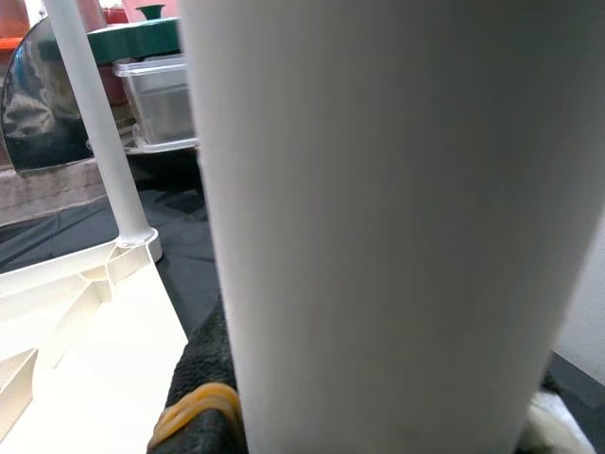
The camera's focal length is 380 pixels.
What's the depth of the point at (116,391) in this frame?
about 323 millimetres
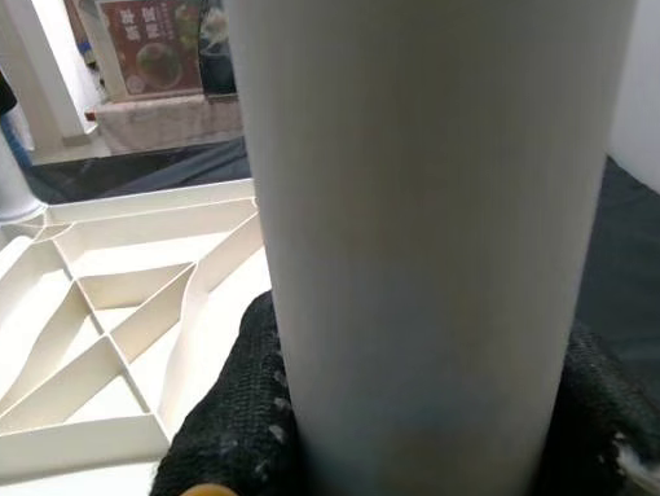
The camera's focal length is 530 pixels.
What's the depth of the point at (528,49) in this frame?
about 44 millimetres
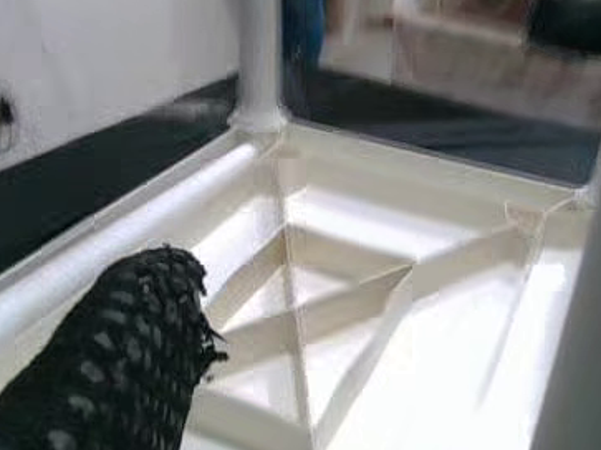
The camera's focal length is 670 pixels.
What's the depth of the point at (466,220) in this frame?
about 522 millimetres
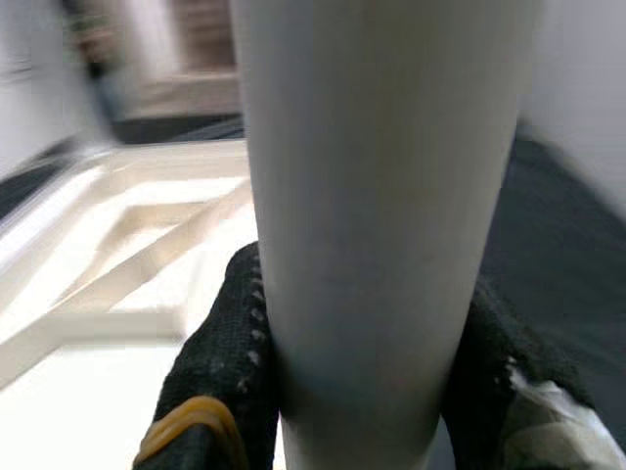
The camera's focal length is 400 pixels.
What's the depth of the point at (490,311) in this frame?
about 66 millimetres
